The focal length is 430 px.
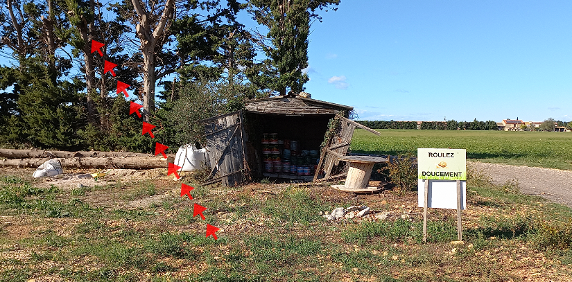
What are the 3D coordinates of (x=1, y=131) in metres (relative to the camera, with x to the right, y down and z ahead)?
(-14.95, -0.51, 22.28)

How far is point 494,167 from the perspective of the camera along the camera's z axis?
64.6 ft

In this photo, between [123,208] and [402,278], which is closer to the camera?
[402,278]

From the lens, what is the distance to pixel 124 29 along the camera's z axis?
2465 centimetres

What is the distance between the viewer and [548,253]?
6512 millimetres

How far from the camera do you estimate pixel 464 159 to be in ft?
23.8

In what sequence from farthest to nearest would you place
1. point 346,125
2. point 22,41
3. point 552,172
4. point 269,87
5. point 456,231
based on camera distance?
point 22,41 > point 269,87 > point 552,172 > point 346,125 > point 456,231

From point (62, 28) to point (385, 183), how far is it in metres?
18.9

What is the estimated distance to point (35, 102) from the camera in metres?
21.4

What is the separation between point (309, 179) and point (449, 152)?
7.60 metres

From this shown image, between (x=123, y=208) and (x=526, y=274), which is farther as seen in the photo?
(x=123, y=208)

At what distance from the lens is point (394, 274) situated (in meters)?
5.74

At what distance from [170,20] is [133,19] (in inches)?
74.1

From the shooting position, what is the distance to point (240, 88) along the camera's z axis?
14.9m

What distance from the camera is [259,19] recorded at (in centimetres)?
2502

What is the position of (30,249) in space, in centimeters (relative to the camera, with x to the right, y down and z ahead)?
(-405, 173, 676)

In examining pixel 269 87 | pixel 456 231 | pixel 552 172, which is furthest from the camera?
pixel 269 87

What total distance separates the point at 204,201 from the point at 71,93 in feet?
49.5

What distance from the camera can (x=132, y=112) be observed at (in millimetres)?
20535

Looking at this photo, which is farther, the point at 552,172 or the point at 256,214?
the point at 552,172

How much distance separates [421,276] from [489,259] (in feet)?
4.53

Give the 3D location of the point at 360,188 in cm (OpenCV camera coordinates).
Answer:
(201, 128, 1151)

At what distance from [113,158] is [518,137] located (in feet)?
191
